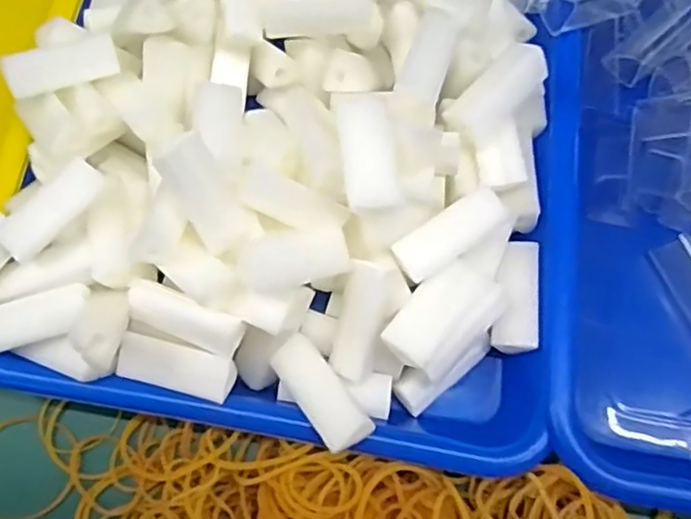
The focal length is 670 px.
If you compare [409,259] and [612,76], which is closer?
[409,259]

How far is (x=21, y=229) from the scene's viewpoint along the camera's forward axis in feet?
0.821

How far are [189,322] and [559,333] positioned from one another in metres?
0.147

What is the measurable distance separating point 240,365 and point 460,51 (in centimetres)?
16.6

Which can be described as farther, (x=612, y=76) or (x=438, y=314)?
(x=612, y=76)

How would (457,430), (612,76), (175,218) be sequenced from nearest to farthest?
(175,218) → (457,430) → (612,76)

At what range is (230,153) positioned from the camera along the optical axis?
258 mm

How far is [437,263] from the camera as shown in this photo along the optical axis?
0.268m

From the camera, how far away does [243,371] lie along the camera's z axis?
0.277 meters

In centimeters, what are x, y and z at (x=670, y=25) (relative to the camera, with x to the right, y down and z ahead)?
(15.2, -11.1, 32.7)

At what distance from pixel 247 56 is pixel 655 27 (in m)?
0.195

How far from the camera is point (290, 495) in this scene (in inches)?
9.81

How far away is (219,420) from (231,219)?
0.079 meters

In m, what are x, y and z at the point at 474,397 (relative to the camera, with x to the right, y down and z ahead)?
(0.054, 0.058, 0.297)

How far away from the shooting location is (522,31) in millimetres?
325

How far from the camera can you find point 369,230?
264 mm

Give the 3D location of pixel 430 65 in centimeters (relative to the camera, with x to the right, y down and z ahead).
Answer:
(3.4, -8.0, 27.5)

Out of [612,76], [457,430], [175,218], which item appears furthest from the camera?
[612,76]

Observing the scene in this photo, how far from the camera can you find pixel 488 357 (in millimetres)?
301

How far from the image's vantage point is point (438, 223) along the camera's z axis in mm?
267

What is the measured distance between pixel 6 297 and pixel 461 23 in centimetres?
21.9

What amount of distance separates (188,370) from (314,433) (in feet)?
0.176
